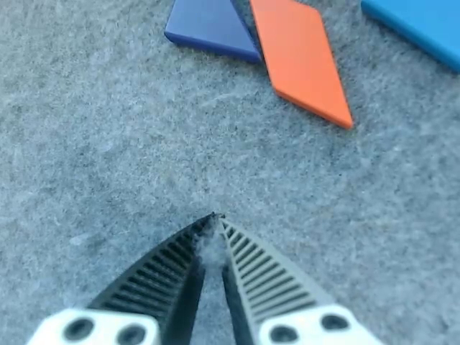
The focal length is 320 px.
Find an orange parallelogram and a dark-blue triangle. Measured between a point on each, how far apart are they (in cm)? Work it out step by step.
Orange parallelogram: pixel (299, 59), depth ~ 12.8 cm
Dark-blue triangle: pixel (211, 25), depth ~ 13.8 cm
Difference across the image ~ 3.9 cm
Depth difference = 13.8 - 12.8 = 1.0 cm
Total distance = sqrt(difference across the image**2 + depth difference**2) = sqrt(3.9**2 + 1.0**2) = 4.0 cm
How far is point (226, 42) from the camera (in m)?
0.136
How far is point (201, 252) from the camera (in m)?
0.111
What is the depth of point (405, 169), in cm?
12.2
